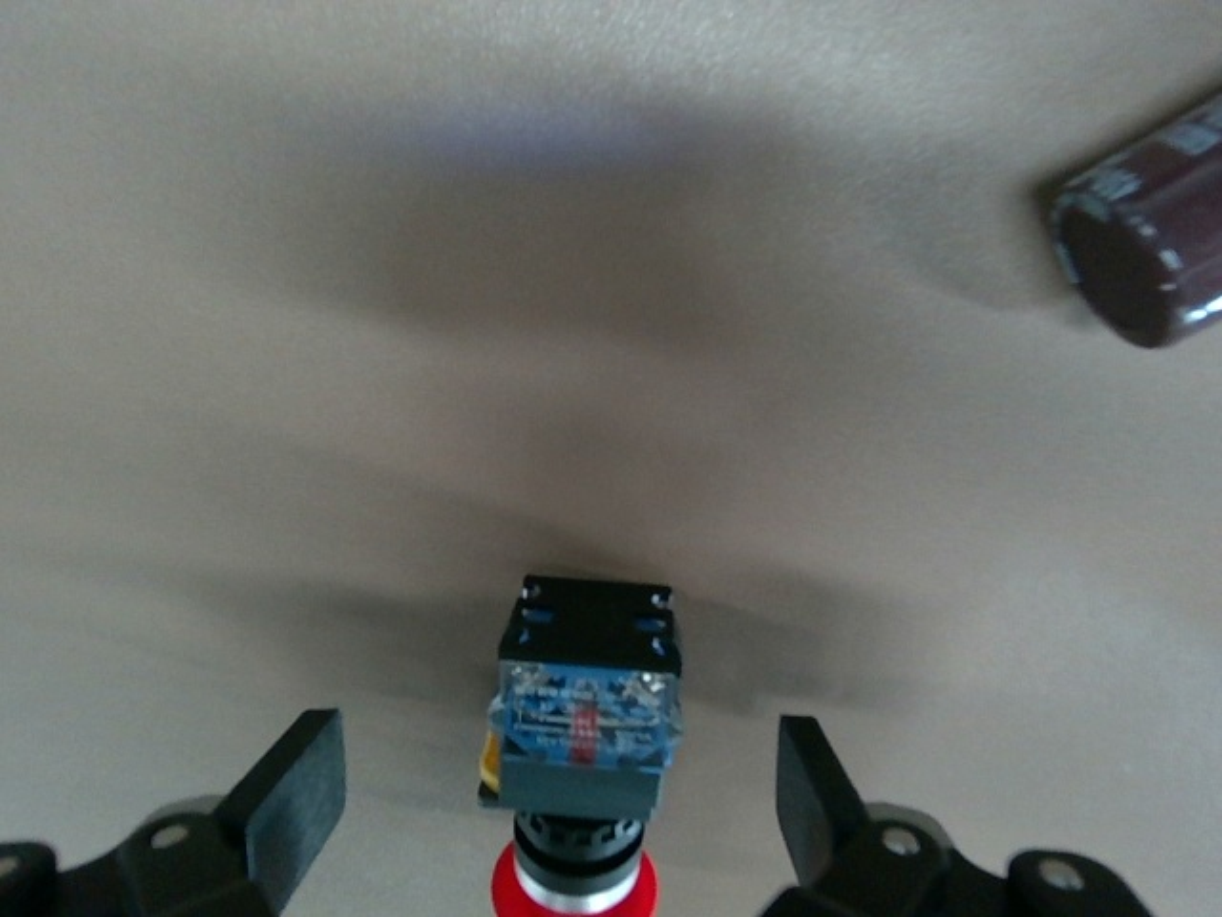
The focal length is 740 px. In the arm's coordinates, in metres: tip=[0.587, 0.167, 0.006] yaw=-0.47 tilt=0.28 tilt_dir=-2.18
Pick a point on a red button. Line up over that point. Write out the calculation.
Red button: at (577, 749)
Where the gripper would land: (567, 730)
Error right in the picture: about 0.003 m
Error up in the picture: about 0.013 m, ignoring height (the point only appears below the landing spot because of the viewpoint)
Picture right, in the arm's axes = (cos(yaw), sin(yaw)) = (cos(-0.47), sin(-0.47)) = (0.892, -0.453)
Picture up, in the arm's axes = (-sin(yaw), cos(yaw)) = (0.453, 0.892)
Move = error right * picture right + error up * picture up = 0.003 * (0.892, -0.453) + 0.013 * (0.453, 0.892) = (0.009, 0.010) m
Target = tip + move = (0.587, 0.167) + (0.009, 0.010) = (0.596, 0.177) m
Length of the move = sqrt(0.009^2 + 0.010^2) = 0.013 m
Lined up before moving (within 0.02 m)? 0.013 < 0.02, so yes
